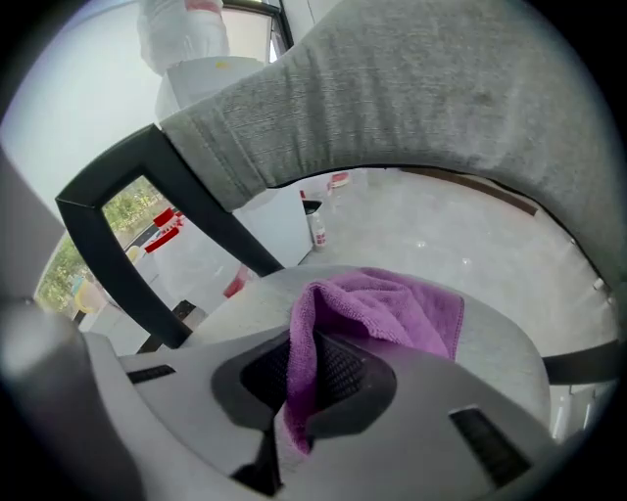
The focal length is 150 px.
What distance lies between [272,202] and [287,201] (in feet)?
0.254

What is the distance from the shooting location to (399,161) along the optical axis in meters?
0.139

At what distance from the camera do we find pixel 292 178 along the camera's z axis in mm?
163

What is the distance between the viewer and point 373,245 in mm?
775

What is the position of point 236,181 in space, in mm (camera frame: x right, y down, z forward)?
(-76, -75, 135)

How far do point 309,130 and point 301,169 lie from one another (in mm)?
44

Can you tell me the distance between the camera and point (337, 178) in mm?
965

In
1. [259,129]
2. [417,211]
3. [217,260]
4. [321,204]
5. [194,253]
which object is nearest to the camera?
[259,129]

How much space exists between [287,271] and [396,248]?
735 mm

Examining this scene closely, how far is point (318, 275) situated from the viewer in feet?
0.568

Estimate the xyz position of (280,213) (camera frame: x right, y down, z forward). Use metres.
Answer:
(-0.114, -0.153, 0.550)

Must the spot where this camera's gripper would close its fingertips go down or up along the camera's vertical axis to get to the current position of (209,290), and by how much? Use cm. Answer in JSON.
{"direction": "down", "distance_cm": 5.7}

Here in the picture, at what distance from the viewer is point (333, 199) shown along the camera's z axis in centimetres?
102.4

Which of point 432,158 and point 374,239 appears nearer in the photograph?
point 432,158

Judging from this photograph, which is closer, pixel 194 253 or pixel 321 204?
pixel 194 253

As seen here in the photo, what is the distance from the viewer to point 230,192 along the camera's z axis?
13.7 cm

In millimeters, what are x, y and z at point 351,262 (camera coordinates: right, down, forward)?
(203, 46, 720)

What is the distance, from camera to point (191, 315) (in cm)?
68.1

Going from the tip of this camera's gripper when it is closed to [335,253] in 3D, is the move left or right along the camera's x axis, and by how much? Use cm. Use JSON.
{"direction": "right", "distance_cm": 14.0}

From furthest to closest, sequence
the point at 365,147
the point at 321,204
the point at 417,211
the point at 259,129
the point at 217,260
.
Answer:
the point at 417,211, the point at 321,204, the point at 217,260, the point at 365,147, the point at 259,129

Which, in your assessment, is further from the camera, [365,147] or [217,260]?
[217,260]

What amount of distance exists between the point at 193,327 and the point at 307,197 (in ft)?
3.277

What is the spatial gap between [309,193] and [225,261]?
0.646m

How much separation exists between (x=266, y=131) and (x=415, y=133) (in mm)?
157

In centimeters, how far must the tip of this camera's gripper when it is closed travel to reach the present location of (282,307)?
4.5

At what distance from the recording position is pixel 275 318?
13.8cm

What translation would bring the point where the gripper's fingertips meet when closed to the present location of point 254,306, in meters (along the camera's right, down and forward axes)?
(-0.055, 0.006, 0.045)
